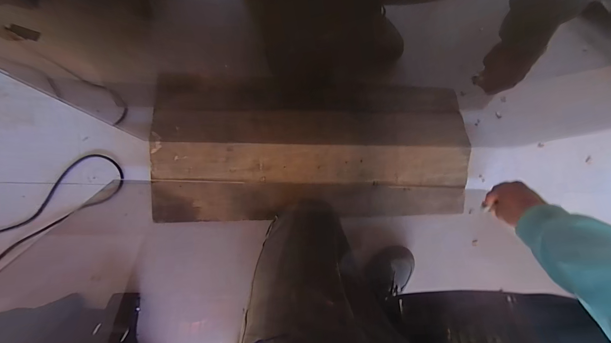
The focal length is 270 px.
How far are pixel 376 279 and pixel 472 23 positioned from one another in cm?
70.0

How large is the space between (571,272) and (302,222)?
1.233 ft

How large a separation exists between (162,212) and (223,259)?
0.23m

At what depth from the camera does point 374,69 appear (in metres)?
0.58

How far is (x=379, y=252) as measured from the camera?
634 mm

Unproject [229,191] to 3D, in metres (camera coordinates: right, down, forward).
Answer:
(-0.164, 0.044, 0.576)

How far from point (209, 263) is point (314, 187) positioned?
0.35 m

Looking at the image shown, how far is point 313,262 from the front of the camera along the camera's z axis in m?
0.44

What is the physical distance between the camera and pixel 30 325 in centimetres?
53.5

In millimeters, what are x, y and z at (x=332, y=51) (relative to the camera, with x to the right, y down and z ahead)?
(55, -240, 536)

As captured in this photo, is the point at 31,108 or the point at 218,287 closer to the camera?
the point at 31,108

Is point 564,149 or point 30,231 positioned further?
point 564,149

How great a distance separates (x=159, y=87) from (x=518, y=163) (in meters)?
0.92

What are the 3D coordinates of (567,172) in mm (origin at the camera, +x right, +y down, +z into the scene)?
(726, 1, 743)

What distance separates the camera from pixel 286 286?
413 millimetres

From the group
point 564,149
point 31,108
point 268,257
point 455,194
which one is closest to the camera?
point 268,257

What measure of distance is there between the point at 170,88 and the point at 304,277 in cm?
47.5

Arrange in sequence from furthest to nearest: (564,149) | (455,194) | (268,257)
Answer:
(564,149) → (455,194) → (268,257)

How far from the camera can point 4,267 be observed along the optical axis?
1.747ft

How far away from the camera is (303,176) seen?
599 millimetres

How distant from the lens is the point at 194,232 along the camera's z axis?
66.7cm

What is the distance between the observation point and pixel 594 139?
0.75 metres
